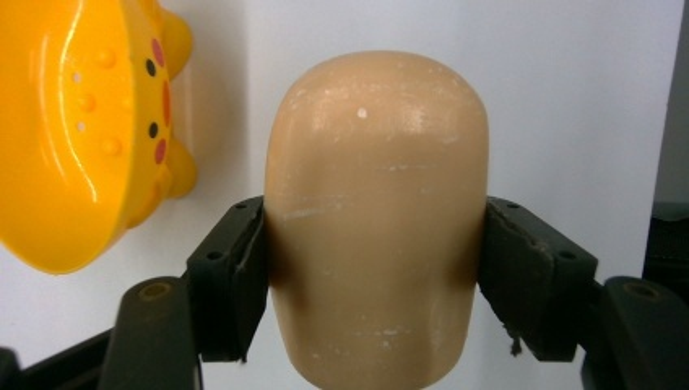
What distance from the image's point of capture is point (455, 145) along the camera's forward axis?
0.08m

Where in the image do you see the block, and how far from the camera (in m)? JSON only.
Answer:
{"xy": [377, 220], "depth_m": 0.078}

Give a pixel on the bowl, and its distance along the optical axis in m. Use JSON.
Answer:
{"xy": [65, 129], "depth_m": 0.150}

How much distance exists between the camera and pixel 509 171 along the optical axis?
0.513 ft

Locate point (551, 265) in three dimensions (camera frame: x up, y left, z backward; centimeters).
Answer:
(-1.4, -4.0, -6.8)

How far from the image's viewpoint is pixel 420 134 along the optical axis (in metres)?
0.07

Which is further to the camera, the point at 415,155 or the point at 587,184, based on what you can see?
the point at 587,184

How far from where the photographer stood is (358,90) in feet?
0.25

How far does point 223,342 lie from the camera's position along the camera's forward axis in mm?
72

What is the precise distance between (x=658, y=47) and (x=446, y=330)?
0.15m

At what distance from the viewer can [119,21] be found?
0.367ft

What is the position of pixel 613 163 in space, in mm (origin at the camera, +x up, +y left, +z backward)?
(14, -116, -150)

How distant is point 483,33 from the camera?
0.15 m

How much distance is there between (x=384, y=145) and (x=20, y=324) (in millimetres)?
245

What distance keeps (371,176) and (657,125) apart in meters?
0.15

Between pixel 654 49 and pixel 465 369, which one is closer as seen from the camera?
pixel 654 49

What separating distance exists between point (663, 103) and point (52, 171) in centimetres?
25.6

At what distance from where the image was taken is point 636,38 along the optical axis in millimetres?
143

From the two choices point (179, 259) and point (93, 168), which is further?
point (179, 259)
